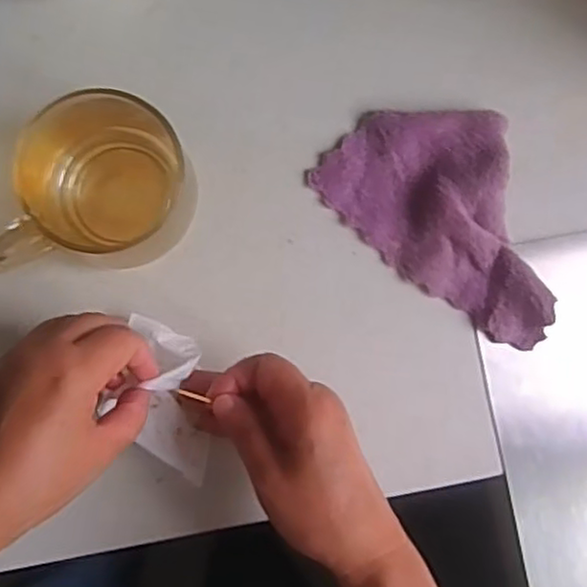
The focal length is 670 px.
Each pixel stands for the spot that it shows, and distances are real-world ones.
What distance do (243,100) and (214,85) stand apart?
0.85 inches

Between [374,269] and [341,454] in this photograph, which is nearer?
[341,454]

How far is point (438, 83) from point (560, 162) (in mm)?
99

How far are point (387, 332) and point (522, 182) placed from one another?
5.47 inches

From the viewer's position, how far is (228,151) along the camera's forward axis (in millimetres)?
431

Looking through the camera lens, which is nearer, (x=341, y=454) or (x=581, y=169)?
(x=341, y=454)

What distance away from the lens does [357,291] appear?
0.44 meters

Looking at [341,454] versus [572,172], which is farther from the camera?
[572,172]

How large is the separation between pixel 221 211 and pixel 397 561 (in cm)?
22.2

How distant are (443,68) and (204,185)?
0.611 feet

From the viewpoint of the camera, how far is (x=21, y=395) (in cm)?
30.6

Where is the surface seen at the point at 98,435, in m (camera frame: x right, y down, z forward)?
(-0.096, 0.068, 0.334)

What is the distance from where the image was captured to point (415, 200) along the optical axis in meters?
0.43

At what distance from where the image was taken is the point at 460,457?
0.45 meters

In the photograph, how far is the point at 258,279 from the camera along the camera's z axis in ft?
1.43

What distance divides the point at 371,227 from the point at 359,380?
0.10 meters

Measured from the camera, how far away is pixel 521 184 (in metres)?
0.46

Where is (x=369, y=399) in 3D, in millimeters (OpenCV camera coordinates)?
(48, 66, 443)

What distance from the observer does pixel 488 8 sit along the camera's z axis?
0.46 m

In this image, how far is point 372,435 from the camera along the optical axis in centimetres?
44.3

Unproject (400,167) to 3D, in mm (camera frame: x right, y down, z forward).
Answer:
(69, -84, 435)
